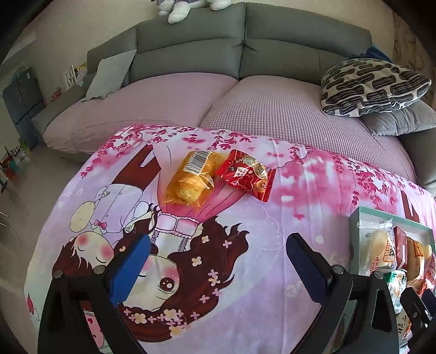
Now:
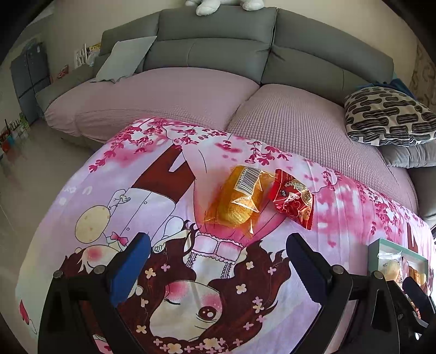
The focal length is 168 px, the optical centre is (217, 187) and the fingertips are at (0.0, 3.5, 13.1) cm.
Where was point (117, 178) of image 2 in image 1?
[101, 178]
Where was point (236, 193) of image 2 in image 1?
[185, 174]
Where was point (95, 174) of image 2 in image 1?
[85, 178]
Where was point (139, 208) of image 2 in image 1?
[116, 198]
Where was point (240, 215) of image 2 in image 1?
[189, 192]
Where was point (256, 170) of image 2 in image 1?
[205, 153]
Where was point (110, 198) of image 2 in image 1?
[95, 194]
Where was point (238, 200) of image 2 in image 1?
[186, 178]
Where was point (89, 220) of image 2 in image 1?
[80, 214]
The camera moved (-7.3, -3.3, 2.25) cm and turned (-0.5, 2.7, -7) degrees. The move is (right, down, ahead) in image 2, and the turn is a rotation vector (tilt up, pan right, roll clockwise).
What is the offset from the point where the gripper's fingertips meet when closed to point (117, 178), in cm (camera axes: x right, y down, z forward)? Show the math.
Match in image 1: (101, 178)
Lens distortion: too large to triangulate
Depth by eye ≈ 24.0 cm
Right of the camera ≈ -16.5 cm
Down from the camera ≈ -1.5 cm
From the fingertips = (right, down, depth) - fingertips = (-16.5, -1.5, 24.0) - (0.0, 3.5, 13.1) = (-16.5, -5.0, 10.9) cm
Between the fingers? no
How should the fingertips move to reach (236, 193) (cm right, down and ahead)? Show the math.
Match in image 1: (185, 174)
Lens distortion: small
Without the rotation = (185, 174) rotated by (0.5, -2.7, 7) degrees = (179, 168)
Shift in x = 179 - 236 = -57 px
Pixels from centre = 179 - 217 = -38 px
Depth = (focal length · move right - pixels from centre · move ahead) / shift = (168 · (-7.3) - (-38) · 2.25) / (-57) = (-1226.4 - (-85.5)) / (-57) = -1140.9 / (-57) = 20.0 cm
Right of the camera = (x - centre x) · depth / focal length = (236 - 217) · 20.0 / 168 = 2.3 cm
Down from the camera = (y - centre y) · depth / focal length = (193 - 187) · 20.0 / 168 = 0.7 cm
From the fingertips = (right, down, depth) - fingertips = (2.3, 0.7, 20.0) - (0.0, 3.5, 13.1) = (2.3, -2.8, 6.9) cm
Between the fingers? no
